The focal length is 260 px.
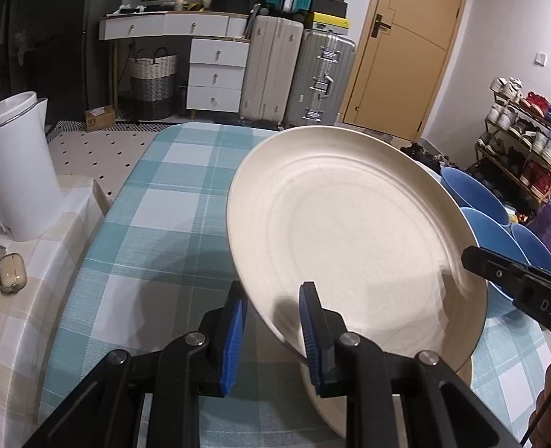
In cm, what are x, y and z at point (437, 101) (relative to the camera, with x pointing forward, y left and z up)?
(246.5, -197.1, 146.9)

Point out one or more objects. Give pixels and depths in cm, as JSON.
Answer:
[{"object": "tabletop", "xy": [160, 218], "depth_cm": 36.3}]

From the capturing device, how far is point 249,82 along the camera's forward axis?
178.4cm

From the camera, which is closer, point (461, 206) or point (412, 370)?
point (412, 370)

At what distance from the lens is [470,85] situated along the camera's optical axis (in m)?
1.935

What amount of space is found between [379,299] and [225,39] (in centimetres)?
199.7

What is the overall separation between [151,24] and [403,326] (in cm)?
214.1

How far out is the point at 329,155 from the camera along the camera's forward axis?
0.217 metres

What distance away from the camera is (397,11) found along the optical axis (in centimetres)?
176.9

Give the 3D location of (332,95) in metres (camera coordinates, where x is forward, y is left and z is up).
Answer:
(1.869, -0.456, 1.026)

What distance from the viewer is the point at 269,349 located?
0.253 meters

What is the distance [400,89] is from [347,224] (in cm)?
298.2

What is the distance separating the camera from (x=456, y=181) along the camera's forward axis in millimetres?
512

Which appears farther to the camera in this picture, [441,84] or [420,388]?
[441,84]

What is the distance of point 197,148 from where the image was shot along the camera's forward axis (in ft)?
1.756

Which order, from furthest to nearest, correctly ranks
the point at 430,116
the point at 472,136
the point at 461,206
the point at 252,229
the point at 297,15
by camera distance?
the point at 430,116
the point at 472,136
the point at 297,15
the point at 461,206
the point at 252,229

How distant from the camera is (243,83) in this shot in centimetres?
179.2

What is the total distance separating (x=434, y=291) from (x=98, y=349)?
0.321 m
